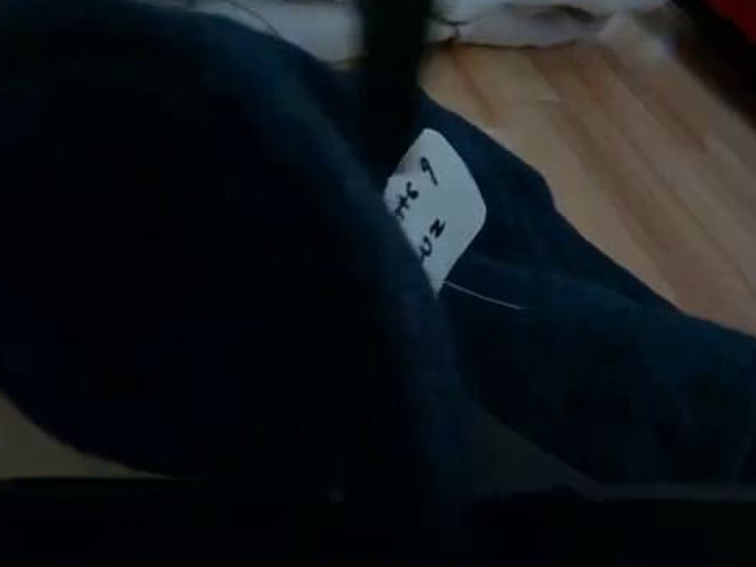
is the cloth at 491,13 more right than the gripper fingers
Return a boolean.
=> true
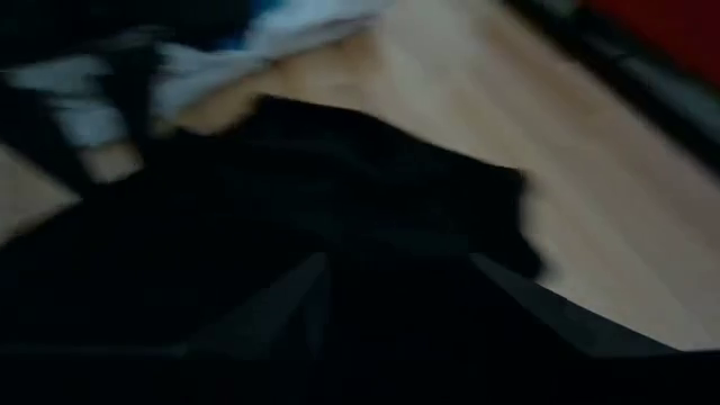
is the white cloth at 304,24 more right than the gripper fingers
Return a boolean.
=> false
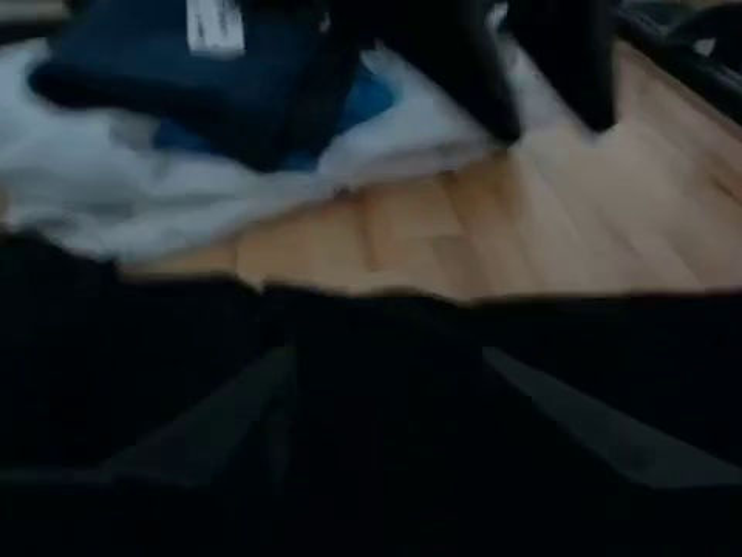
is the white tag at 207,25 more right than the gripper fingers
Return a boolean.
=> false
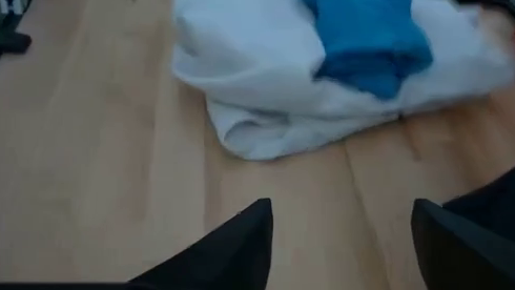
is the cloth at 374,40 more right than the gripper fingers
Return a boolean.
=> true
